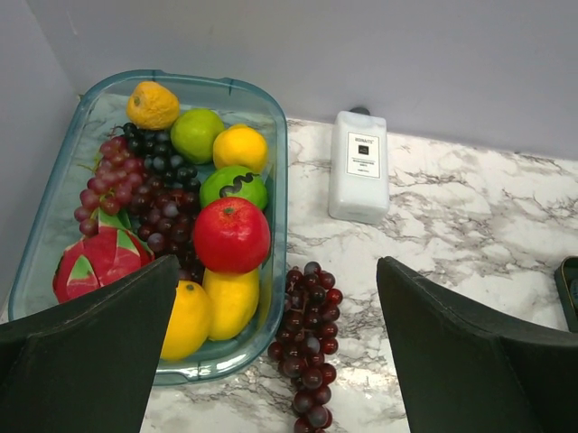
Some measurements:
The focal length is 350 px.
- camera depth of the spot at (265, 41) (cm): 46
- distance the spot at (268, 336) to the spot at (324, 177) (cm): 27
- farther one between the spot at (50, 258) and the spot at (523, 108): spot at (523, 108)
- the spot at (340, 150) camera distance (cm): 49
- closer to viewer the spot at (264, 49) vs the spot at (268, 336): spot at (268, 336)
- the spot at (324, 177) camera range (cm): 52
